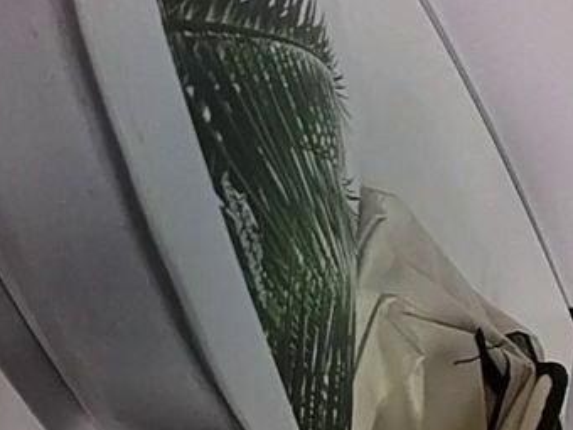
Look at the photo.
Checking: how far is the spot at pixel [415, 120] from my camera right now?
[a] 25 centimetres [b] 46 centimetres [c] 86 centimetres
[b]

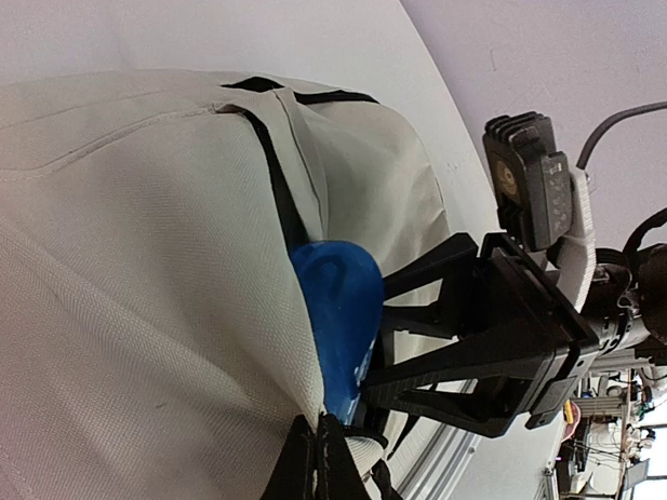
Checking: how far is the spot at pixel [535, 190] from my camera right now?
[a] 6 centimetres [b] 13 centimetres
[b]

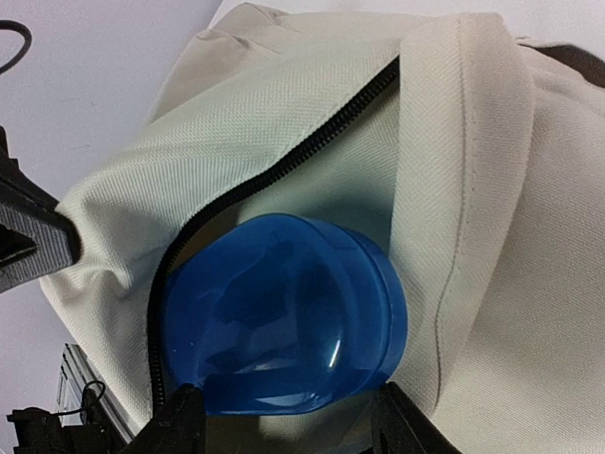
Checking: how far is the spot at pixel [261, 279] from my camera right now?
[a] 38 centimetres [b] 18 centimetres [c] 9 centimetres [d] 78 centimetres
[c]

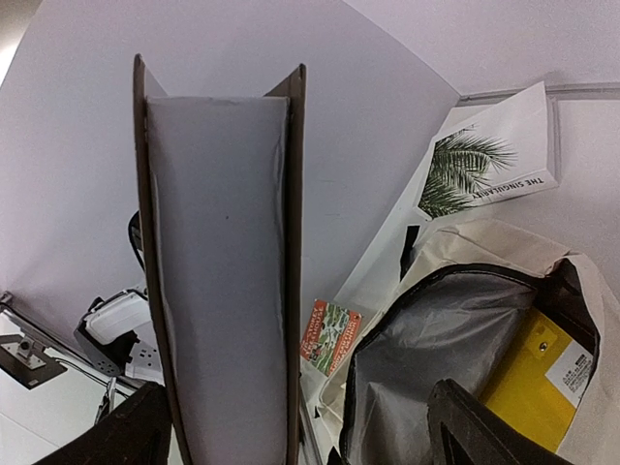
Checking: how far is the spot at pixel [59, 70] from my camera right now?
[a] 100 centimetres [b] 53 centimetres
[b]

